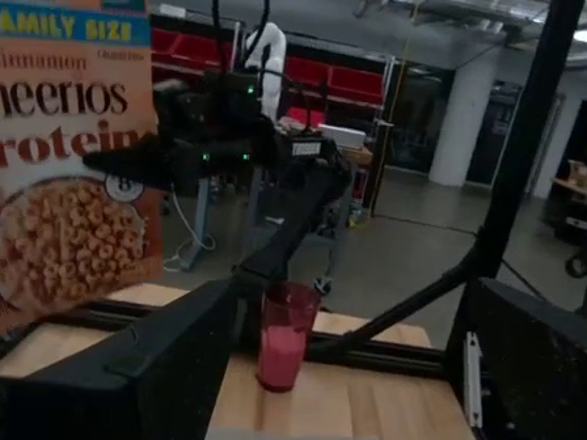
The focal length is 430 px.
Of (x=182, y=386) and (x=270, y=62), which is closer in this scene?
(x=182, y=386)

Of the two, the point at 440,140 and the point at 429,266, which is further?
the point at 440,140

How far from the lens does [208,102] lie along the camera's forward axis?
515 mm

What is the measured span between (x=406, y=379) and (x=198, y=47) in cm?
416.9

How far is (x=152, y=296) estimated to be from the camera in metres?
0.884

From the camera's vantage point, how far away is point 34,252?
44.4 cm

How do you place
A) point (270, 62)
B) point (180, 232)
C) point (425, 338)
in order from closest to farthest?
point (425, 338) → point (270, 62) → point (180, 232)

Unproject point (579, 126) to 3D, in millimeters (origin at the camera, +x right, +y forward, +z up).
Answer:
(3709, 5221, 1217)

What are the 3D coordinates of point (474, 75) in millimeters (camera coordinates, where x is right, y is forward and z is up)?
(2362, 5366, 1884)

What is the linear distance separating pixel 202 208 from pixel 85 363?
3227mm

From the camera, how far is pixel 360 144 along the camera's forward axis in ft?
8.804

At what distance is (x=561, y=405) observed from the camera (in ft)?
0.233

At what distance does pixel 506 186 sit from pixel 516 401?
0.637 metres

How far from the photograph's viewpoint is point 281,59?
8.355 ft

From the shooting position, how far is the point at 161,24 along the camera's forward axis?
169.48 inches

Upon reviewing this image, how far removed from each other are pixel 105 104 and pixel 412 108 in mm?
5495

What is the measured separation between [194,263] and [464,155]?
4160mm

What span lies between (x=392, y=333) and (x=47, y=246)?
0.677 m

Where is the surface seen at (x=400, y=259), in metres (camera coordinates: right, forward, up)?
(0.977, 3.807, -0.364)

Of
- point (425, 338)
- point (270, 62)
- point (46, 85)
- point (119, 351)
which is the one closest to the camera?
point (119, 351)

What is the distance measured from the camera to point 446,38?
5.277m

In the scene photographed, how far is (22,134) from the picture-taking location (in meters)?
0.412

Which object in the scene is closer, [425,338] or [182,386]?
[182,386]
